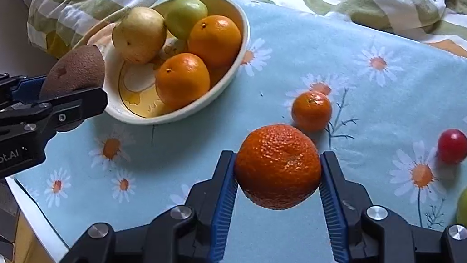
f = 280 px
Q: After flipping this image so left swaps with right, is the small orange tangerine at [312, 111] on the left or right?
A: Left.
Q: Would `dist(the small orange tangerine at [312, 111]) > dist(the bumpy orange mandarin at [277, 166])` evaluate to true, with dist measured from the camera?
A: Yes.
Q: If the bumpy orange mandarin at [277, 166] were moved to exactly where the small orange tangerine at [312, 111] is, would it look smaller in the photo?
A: Yes.
